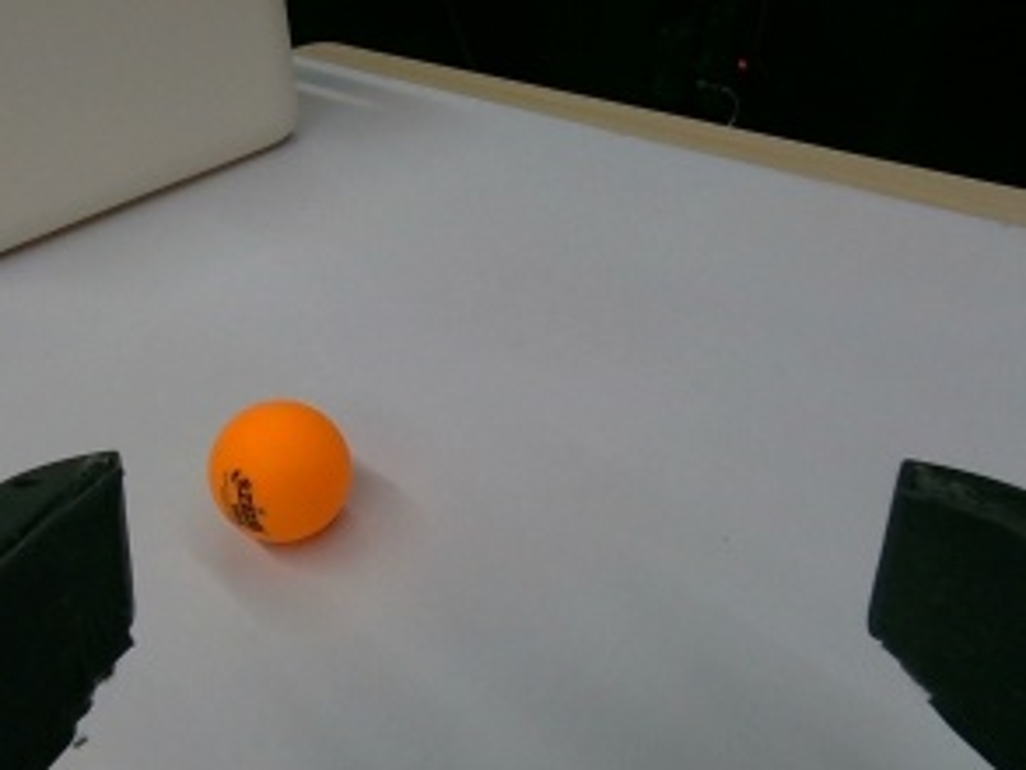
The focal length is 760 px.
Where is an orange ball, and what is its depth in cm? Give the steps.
Position in the image: (281, 456)
Edge pixels: (217, 439), (345, 503)
Size in pixels = √((345 − 217)² + (503 − 439)²) = 143 px
True size ≈ 3.9 cm
Depth = focal length × true size ÷ size in pixels = 760 × 3.9 ÷ 143 = 20.7 cm
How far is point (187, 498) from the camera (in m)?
0.24
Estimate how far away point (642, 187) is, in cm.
38.3
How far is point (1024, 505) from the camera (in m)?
0.07
